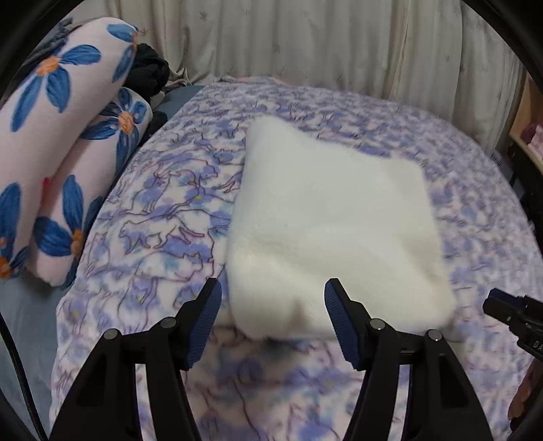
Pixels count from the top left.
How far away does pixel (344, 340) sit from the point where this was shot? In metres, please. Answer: About 0.078 m.
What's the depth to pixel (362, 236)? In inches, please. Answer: About 8.5 in.
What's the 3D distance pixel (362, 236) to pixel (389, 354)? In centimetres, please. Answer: About 17.5 cm.
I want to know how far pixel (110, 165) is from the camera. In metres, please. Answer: About 0.357 m.
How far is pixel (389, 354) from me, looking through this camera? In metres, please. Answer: About 0.054 m.
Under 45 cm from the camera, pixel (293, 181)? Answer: Yes.
